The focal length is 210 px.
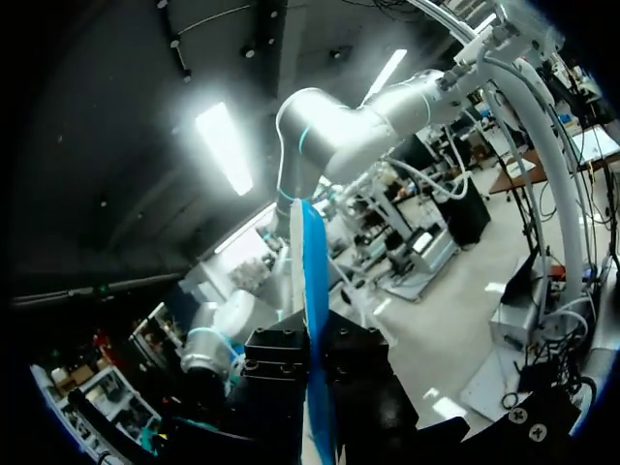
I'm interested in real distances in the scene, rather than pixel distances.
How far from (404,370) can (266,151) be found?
4193 millimetres

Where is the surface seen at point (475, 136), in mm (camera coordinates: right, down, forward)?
(3125, -1995, 2718)

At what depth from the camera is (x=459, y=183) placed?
5.034ft

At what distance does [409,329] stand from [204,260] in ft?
17.482

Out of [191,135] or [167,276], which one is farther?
[167,276]

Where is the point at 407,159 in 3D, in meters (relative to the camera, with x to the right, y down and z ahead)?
(0.935, -0.800, 1.831)

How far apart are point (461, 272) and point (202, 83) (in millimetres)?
3380

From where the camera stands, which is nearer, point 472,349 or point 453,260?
point 472,349

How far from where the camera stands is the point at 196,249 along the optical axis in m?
5.075

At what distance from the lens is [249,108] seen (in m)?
2.558

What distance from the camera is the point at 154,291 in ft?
14.766

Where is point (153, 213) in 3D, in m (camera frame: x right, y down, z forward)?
(-3.139, -0.473, 3.041)

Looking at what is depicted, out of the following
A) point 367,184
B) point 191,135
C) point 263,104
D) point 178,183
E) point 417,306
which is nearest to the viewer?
point 417,306

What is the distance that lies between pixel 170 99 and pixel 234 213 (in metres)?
3.760

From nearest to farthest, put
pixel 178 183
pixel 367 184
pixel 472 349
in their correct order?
pixel 472 349 → pixel 367 184 → pixel 178 183

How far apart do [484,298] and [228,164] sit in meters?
3.171

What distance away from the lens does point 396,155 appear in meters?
1.894

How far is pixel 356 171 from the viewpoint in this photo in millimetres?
329

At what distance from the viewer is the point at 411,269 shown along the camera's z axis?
203.2 centimetres

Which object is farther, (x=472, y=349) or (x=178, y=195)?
(x=178, y=195)

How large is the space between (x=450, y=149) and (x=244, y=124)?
368.3 centimetres

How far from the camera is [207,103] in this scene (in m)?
1.979

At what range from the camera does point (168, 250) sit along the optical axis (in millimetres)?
4488
